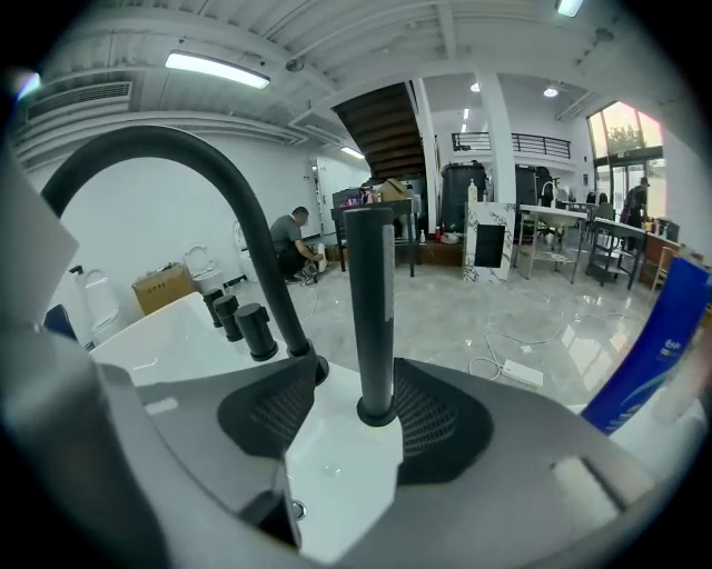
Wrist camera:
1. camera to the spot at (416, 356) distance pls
91.0 cm
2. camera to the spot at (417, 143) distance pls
278.3 cm
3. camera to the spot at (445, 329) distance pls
107.1 cm
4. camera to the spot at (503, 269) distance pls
139.7 cm
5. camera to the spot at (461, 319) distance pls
112.9 cm
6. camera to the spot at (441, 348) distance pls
92.8 cm
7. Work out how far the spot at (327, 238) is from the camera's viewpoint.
440.9 cm
